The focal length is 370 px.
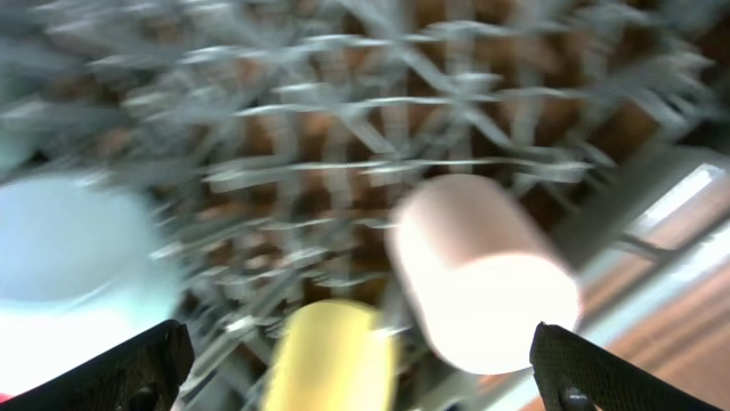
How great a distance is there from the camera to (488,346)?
5.76 inches

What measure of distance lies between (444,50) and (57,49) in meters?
0.262

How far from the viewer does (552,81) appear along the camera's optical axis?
217mm

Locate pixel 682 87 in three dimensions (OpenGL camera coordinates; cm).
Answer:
(16.8, 6.1, -19.2)

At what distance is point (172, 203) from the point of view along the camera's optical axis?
26.0 cm

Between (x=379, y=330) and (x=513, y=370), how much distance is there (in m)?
0.076

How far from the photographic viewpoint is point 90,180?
0.681ft

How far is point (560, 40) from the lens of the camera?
0.701ft

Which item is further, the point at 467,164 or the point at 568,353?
the point at 467,164

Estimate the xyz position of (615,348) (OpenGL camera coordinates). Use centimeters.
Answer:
(17.0, -9.7, -24.6)

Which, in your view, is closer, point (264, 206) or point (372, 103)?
point (372, 103)

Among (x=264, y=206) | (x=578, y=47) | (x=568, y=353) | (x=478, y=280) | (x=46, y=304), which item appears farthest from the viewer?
(x=264, y=206)

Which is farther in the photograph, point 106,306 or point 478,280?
point 106,306

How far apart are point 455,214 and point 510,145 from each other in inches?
2.99

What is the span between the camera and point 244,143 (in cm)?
25.4

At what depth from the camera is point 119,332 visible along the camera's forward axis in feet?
0.634

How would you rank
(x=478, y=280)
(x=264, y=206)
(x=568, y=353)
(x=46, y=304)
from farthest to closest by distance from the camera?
1. (x=264, y=206)
2. (x=46, y=304)
3. (x=478, y=280)
4. (x=568, y=353)

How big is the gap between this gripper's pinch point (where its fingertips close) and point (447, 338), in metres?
0.065

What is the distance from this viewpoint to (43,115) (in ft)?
0.827

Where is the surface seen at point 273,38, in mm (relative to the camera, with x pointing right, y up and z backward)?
(-55, 104, -230)

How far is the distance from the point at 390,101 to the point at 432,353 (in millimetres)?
164

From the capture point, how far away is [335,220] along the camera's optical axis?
253 millimetres

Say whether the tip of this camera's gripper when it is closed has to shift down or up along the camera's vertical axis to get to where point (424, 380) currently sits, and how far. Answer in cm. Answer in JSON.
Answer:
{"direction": "down", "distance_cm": 7.3}

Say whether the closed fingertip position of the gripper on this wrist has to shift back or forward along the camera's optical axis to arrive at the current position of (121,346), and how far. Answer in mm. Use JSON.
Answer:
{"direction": "back", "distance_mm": 22}

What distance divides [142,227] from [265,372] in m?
0.151

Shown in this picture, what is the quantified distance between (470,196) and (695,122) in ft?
0.438

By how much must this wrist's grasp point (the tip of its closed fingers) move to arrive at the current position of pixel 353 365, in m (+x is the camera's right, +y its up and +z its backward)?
(-0.004, -0.050, -0.098)
